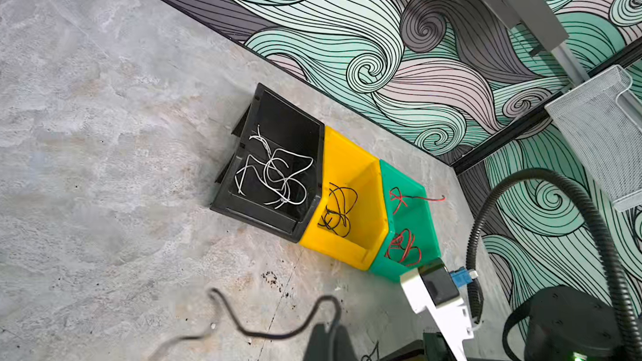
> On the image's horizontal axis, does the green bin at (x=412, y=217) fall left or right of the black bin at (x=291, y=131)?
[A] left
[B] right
B
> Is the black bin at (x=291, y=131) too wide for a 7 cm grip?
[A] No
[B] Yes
B
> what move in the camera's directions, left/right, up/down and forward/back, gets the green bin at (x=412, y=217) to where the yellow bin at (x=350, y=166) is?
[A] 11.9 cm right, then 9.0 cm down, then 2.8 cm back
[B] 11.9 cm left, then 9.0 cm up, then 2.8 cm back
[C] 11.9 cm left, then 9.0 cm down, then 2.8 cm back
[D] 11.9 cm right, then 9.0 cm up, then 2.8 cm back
B
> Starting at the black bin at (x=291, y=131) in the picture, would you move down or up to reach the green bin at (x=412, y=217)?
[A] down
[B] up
A
